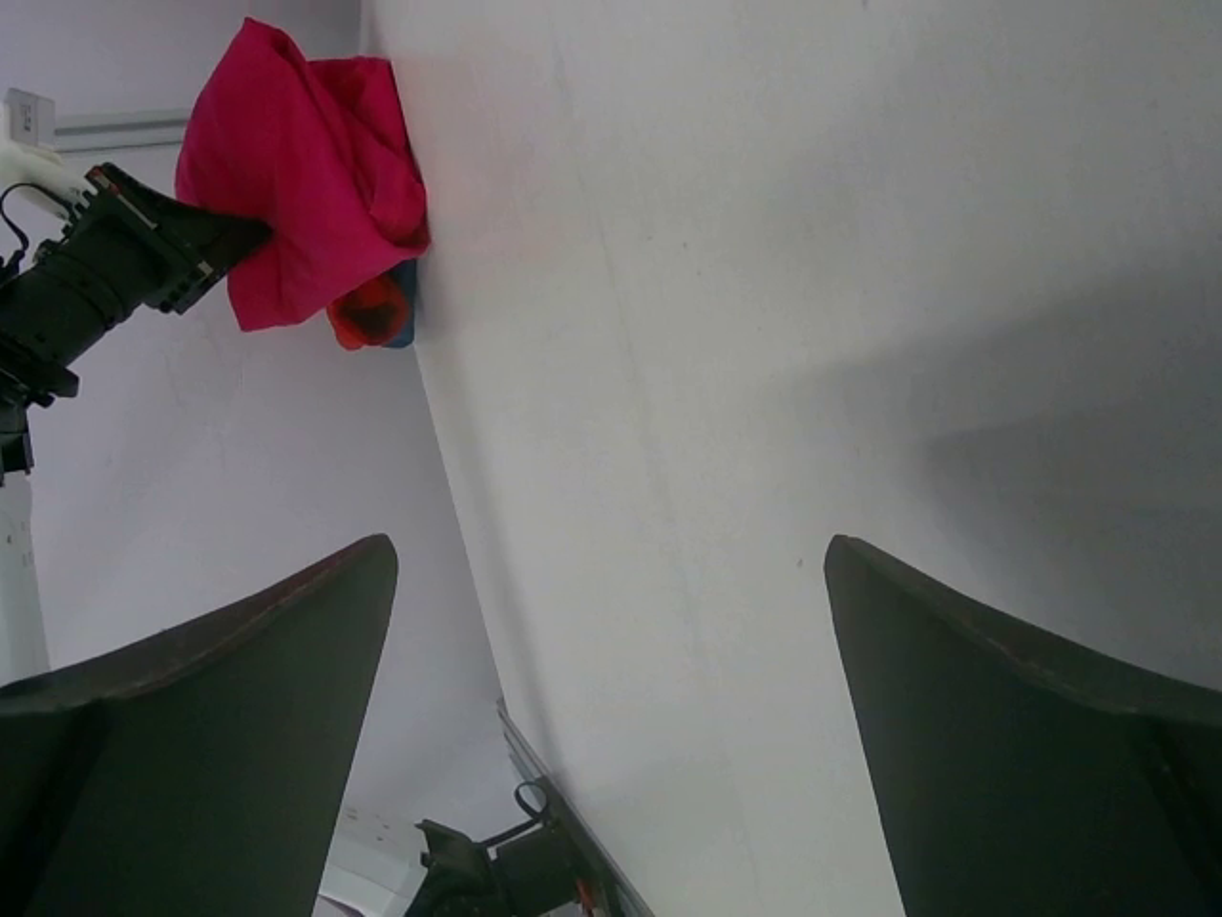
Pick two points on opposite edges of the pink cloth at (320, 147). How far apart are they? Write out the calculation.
Actual size ≈ 16.7 cm
Endpoints: (202, 205), (400, 110)
Apparent size = √((400 − 202)² + (205 − 110)²) = 220 px
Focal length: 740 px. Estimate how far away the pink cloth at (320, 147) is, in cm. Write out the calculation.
Depth = focal length × actual size / apparent size = 740 × 16.7 / 220 = 56.2 cm
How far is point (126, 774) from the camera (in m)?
0.068
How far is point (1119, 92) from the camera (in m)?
0.103
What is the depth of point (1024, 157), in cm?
11.8
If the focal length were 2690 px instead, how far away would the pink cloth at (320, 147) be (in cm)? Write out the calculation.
Depth = focal length × actual size / apparent size = 2690 × 16.7 / 220 = 204.2 cm
